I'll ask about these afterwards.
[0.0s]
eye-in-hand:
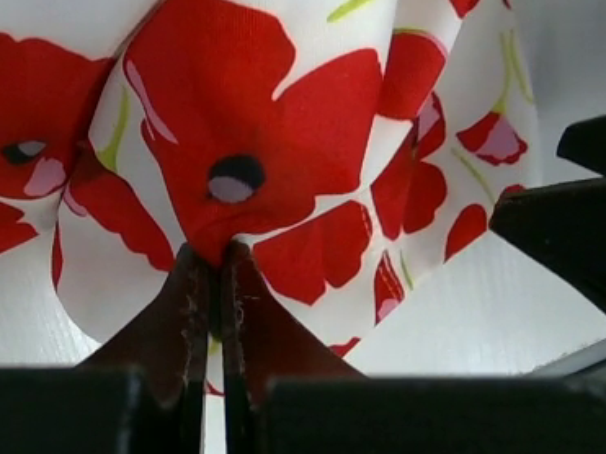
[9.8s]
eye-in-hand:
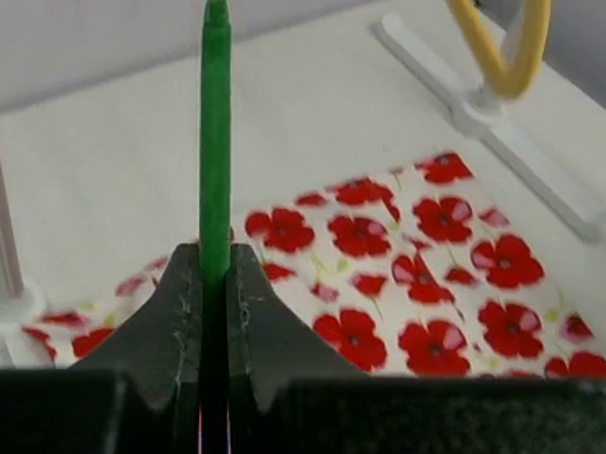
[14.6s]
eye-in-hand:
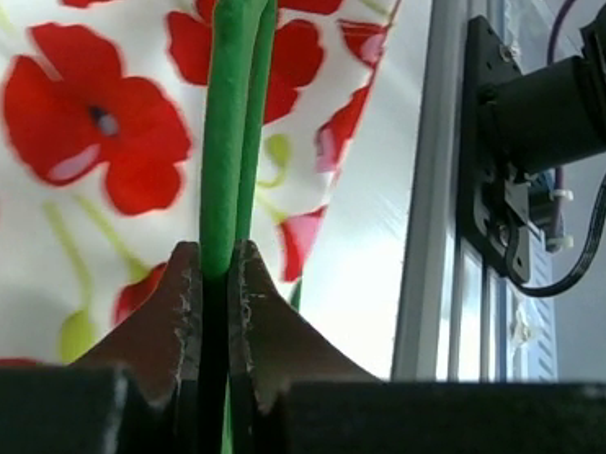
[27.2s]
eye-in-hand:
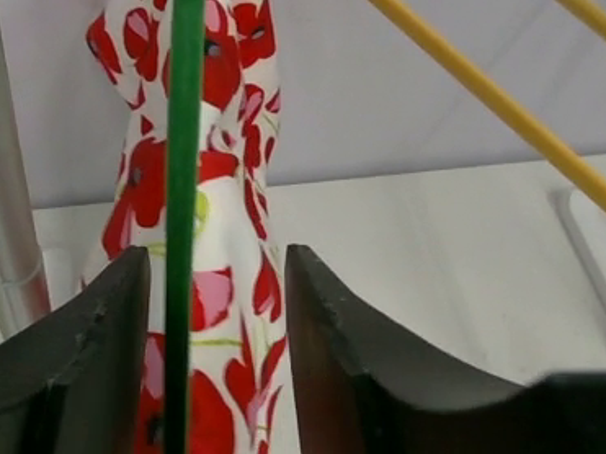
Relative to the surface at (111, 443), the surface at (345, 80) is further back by forty-seven centimetres.
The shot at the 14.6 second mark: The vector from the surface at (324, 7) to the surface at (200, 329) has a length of nineteen centimetres.
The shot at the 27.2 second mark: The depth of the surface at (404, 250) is sixty-six centimetres.
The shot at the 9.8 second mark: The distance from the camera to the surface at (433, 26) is eighty-five centimetres.
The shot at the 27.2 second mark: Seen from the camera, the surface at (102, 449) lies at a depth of nine centimetres.
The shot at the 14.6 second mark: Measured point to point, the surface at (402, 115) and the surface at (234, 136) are twenty-five centimetres apart.
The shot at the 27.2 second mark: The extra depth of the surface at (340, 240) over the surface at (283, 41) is fifteen centimetres.
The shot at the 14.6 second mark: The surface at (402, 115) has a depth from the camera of thirty-six centimetres.
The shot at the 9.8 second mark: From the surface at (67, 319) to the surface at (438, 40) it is fifty-eight centimetres.
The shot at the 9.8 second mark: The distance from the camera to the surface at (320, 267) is fifty-nine centimetres.
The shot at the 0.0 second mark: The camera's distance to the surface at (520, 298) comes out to twenty-nine centimetres.
